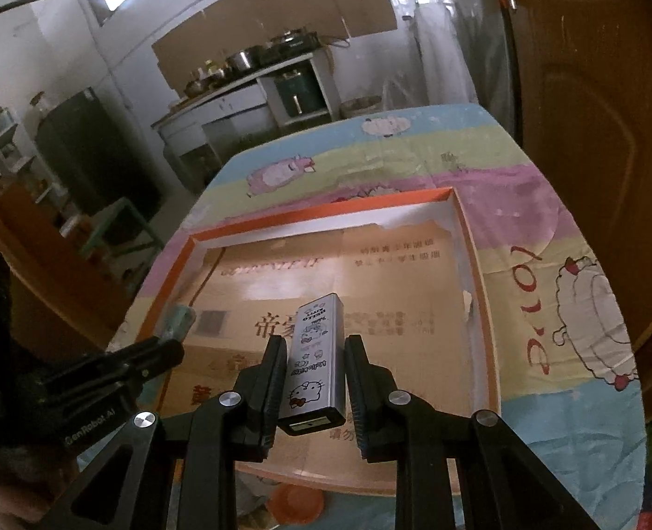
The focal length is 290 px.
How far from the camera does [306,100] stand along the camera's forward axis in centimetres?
147.2

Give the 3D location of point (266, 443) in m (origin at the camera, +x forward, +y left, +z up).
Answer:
(0.065, 0.016, -0.048)

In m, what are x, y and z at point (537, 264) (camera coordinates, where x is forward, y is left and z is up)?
(0.186, -0.171, 0.001)

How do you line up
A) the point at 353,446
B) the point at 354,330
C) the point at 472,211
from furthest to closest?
the point at 472,211 → the point at 354,330 → the point at 353,446

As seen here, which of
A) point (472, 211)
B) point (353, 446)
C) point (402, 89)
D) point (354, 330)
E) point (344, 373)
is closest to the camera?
point (344, 373)

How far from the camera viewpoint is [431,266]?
21.5cm

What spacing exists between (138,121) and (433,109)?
8.833 ft

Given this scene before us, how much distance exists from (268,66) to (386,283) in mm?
1517

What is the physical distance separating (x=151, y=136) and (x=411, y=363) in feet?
9.342

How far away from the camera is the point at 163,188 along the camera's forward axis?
8.181 feet

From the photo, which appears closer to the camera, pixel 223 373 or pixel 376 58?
pixel 223 373

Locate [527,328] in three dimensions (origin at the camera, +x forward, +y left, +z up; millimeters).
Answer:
(159, -139, -43)

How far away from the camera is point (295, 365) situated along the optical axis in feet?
0.365

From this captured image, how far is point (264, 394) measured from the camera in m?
0.079

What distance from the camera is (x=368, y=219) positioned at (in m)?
0.266

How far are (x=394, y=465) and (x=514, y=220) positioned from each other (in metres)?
0.227

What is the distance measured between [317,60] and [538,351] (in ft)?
5.228

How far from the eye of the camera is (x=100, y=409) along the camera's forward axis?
8.6 cm

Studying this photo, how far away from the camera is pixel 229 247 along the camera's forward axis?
32.9 centimetres

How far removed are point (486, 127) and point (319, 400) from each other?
1.460ft

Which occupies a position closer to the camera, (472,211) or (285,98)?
(472,211)

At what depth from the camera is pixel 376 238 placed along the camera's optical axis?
0.842ft

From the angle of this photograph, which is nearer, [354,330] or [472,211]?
[354,330]
